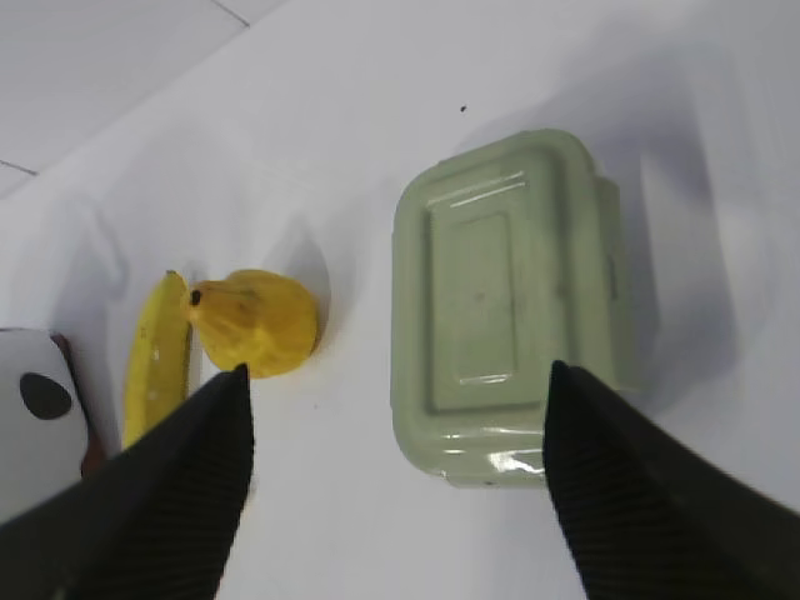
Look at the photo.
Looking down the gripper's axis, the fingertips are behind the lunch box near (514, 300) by 12.3 centimetres.
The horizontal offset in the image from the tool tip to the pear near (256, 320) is 7.7 centimetres left.
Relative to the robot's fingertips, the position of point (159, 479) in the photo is lower.
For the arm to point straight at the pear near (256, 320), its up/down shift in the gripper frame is 9.6 centimetres down.
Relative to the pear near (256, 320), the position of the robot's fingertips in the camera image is lower.
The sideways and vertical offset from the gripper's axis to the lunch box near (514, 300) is 5.0 centimetres right and 3.9 centimetres down.
